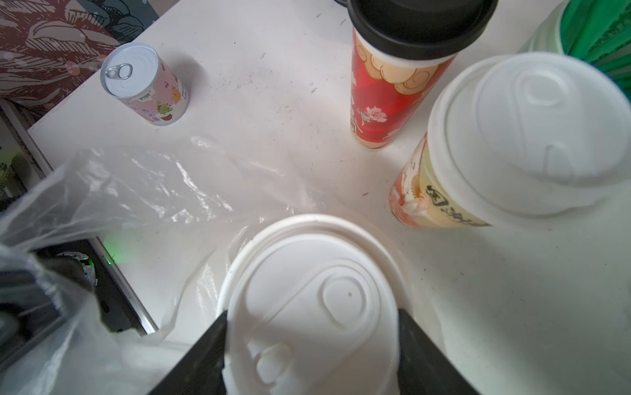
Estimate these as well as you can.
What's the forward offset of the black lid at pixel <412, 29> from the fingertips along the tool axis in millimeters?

87

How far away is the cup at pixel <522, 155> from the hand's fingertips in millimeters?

113

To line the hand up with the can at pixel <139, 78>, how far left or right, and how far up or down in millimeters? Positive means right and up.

[-216, 86]

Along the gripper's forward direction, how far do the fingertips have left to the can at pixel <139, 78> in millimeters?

236

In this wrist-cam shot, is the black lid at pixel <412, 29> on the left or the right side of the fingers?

right

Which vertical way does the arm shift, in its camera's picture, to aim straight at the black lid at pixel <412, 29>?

up

